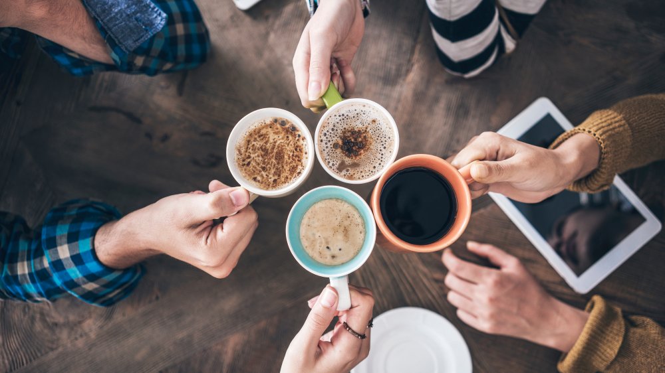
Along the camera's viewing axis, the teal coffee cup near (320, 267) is 433 millimetres out.
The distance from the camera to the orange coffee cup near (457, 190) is 422 millimetres.
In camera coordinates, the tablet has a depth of 567 millimetres.
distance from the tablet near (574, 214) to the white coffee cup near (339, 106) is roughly 342 millimetres
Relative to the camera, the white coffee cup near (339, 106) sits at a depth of 437 millimetres.
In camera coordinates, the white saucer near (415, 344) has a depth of 543 millimetres.
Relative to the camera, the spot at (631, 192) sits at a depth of 567 millimetres.
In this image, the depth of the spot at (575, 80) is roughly 597 millimetres.
